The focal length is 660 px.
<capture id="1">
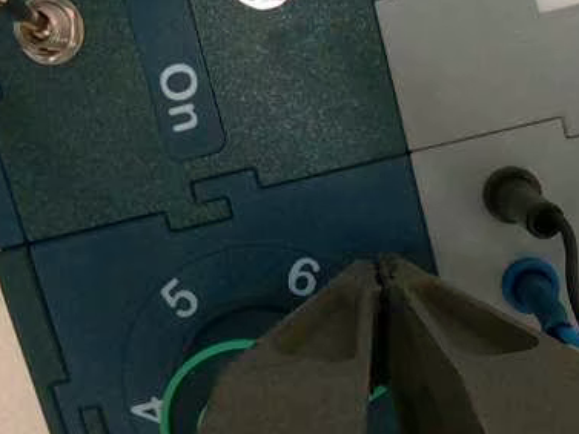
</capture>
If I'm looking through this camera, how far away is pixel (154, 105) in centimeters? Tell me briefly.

Around 16.0 cm.

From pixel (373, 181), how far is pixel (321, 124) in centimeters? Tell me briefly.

Around 1.9 cm.

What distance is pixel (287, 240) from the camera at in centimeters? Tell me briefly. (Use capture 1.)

16.4 cm from the camera.

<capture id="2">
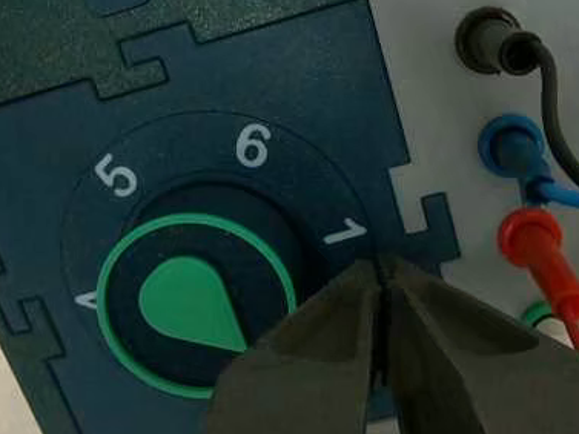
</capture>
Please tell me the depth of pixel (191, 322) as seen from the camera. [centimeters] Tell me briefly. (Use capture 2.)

Approximately 13.7 cm.

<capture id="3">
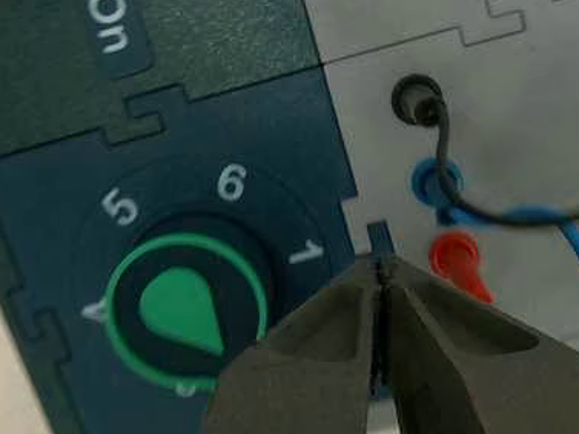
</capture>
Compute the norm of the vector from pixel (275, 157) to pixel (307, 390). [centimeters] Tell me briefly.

approx 10.5 cm

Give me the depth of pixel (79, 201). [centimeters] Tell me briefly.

18.7 cm.

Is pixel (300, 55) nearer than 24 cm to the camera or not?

yes

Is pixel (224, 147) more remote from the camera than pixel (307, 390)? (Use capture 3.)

yes

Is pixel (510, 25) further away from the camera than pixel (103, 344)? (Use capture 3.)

no

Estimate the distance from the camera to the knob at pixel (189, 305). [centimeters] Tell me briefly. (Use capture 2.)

That's 13.6 cm.

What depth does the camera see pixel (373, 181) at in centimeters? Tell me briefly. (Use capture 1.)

The camera is 15.8 cm from pixel (373, 181).

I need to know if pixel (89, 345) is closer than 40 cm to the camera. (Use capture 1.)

yes

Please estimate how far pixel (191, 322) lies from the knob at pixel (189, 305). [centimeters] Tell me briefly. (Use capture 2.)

About 0.4 cm, straight-line.

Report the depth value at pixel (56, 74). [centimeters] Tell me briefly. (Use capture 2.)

It's 14.4 cm away.

